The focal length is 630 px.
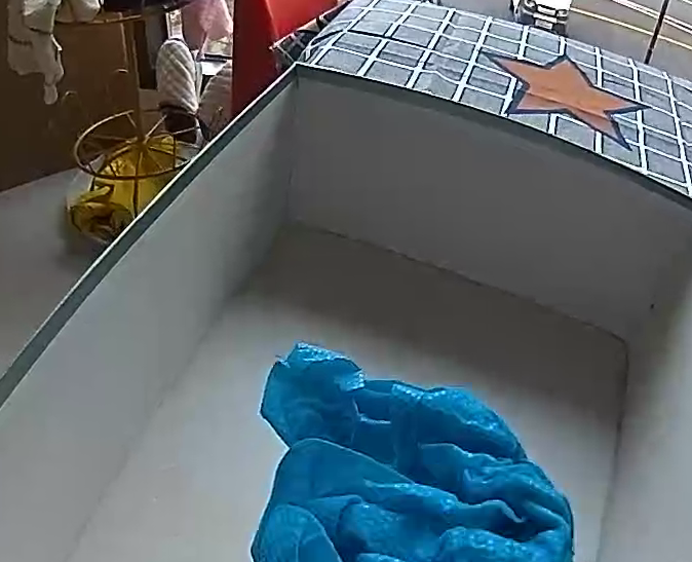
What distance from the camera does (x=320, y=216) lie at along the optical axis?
13.14 inches

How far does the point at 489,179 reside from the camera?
284mm

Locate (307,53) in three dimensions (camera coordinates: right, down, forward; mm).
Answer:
(-30, -197, 519)

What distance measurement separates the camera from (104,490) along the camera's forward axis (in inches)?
8.70

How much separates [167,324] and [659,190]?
0.214 meters

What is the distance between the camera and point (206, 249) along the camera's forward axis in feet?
0.831

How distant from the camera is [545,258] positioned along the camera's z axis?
299 mm

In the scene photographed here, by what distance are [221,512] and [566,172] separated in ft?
0.669

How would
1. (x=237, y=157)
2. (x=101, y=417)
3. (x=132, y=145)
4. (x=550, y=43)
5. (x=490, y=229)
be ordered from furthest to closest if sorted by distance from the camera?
(x=132, y=145)
(x=550, y=43)
(x=490, y=229)
(x=237, y=157)
(x=101, y=417)

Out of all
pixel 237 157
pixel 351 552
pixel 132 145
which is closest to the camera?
pixel 351 552

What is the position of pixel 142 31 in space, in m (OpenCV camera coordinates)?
(-0.392, -0.522, 1.162)

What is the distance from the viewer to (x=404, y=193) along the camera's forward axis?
0.307 meters

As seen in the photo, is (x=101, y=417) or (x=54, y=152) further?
(x=54, y=152)

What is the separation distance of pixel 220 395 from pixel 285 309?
0.057 metres

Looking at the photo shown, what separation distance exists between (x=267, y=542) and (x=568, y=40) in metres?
0.627

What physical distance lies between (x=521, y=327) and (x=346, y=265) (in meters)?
0.093

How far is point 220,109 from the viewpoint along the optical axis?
44.78 inches

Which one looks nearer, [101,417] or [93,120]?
[101,417]

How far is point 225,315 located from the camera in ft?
0.956

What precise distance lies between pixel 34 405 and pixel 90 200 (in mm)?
1018

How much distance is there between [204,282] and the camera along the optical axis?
0.854 feet

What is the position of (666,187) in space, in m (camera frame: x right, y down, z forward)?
(0.138, -0.047, 0.249)
